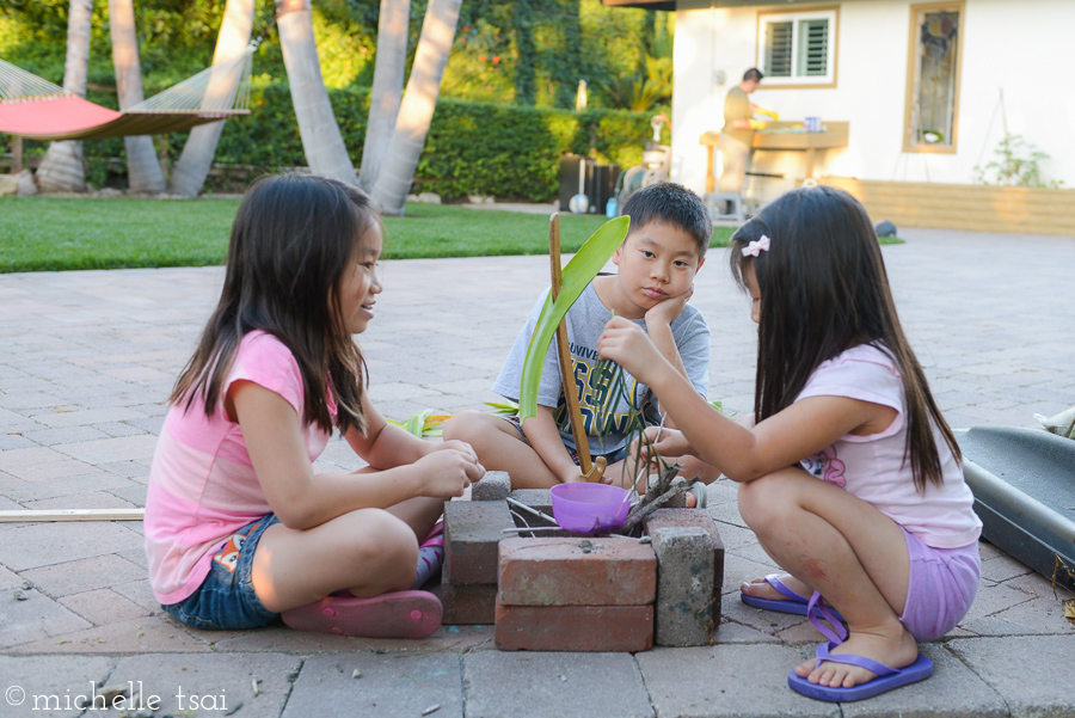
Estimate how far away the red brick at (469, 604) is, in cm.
203.3
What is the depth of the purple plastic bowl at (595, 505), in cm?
207.0
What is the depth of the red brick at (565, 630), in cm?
190.0
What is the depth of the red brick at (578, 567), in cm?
187.3
